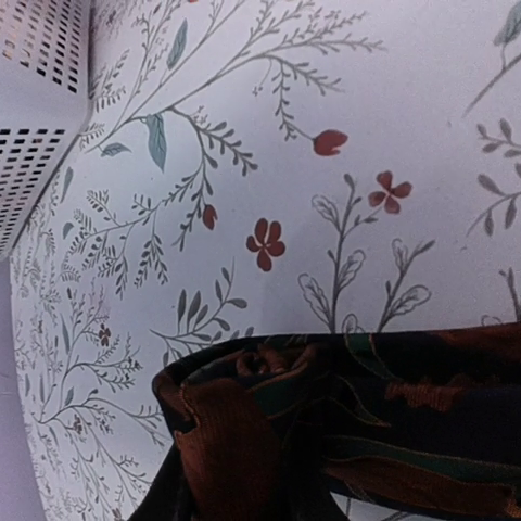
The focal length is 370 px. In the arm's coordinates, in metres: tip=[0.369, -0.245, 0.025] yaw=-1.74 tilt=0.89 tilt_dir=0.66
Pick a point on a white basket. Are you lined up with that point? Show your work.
White basket: pixel (14, 113)
Going straight down, the gripper lands at: (291, 420)
Error right in the picture ~ -0.158 m
Error up in the picture ~ 0.151 m
Picture right, in the arm's axes = (cos(yaw), sin(yaw)) = (cos(-1.74), sin(-1.74)) = (-0.168, -0.986)
Picture up, in the arm's axes = (-sin(yaw), cos(yaw)) = (0.986, -0.168)
Move = error right * picture right + error up * picture up = -0.158 * (-0.168, -0.986) + 0.151 * (0.986, -0.168) = (0.175, 0.130) m
New position = tip + move = (0.369, -0.245) + (0.175, 0.130) = (0.544, -0.115) m
Distance to move = sqrt(0.175**2 + 0.130**2) = 0.218 m
Lined up (within 0.02 m)? 0.218 >= 0.02, so no
